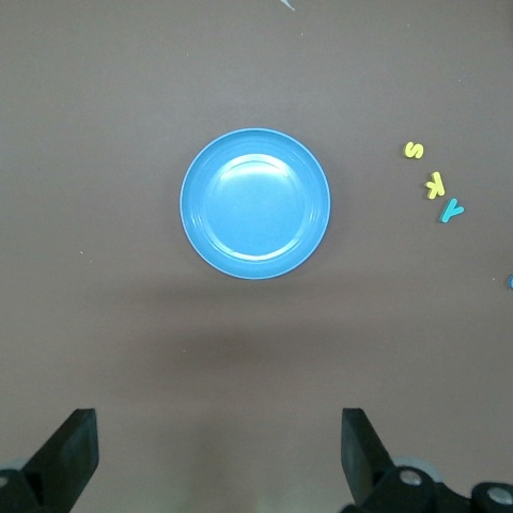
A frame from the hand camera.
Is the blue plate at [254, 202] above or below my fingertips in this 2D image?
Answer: Above.
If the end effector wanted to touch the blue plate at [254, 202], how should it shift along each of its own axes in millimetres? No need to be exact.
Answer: Right by 20 millimeters, up by 106 millimeters, forward by 406 millimeters.
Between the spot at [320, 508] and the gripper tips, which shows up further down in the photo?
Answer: The spot at [320, 508].
